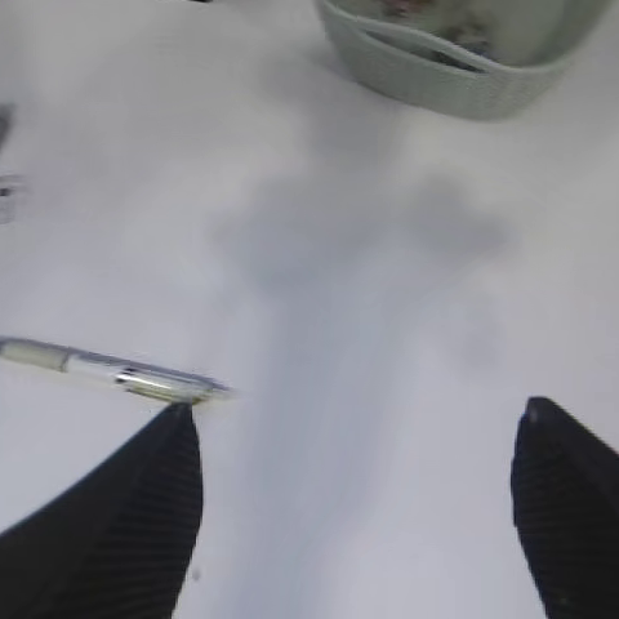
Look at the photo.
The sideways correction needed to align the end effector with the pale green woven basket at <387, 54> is 0.9in right.
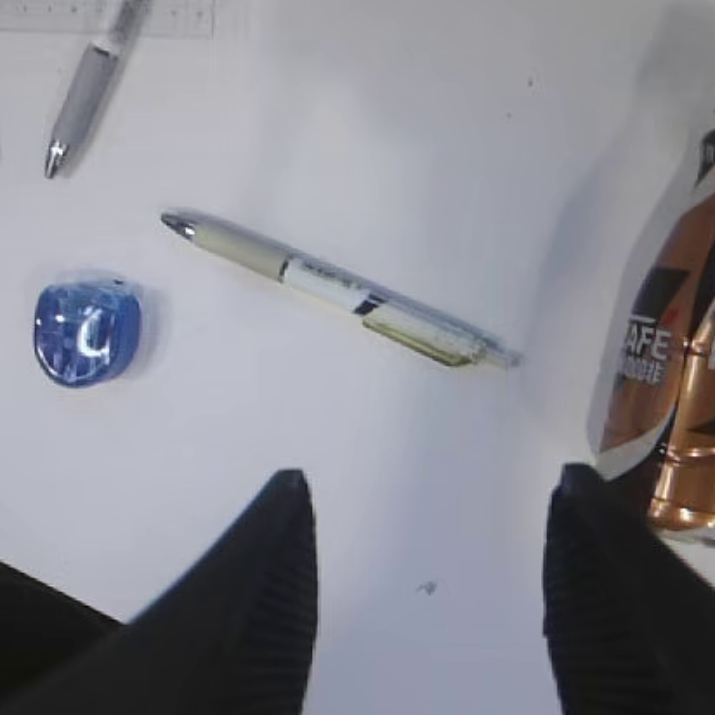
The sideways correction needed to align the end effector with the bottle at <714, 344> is 3.7in right.
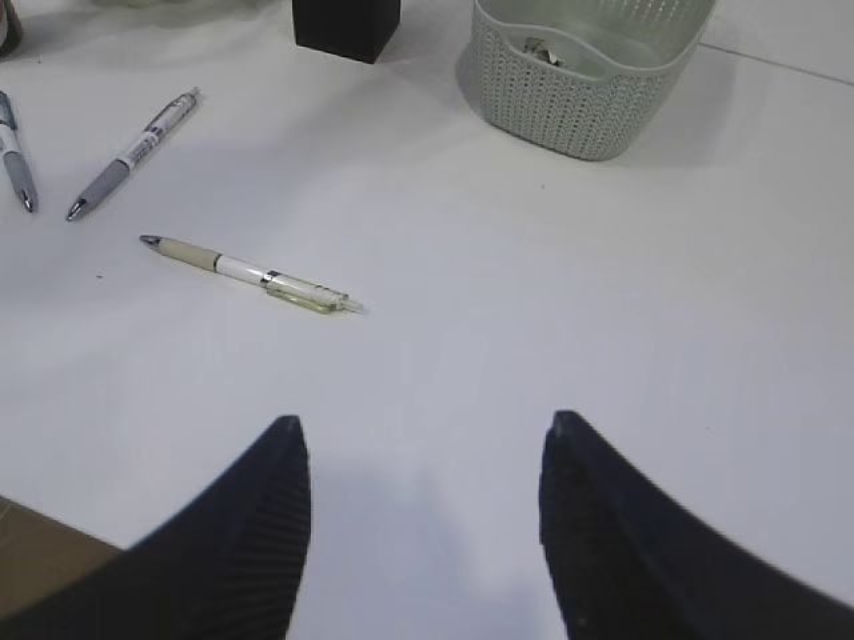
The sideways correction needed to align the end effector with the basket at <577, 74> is 4.2in right.
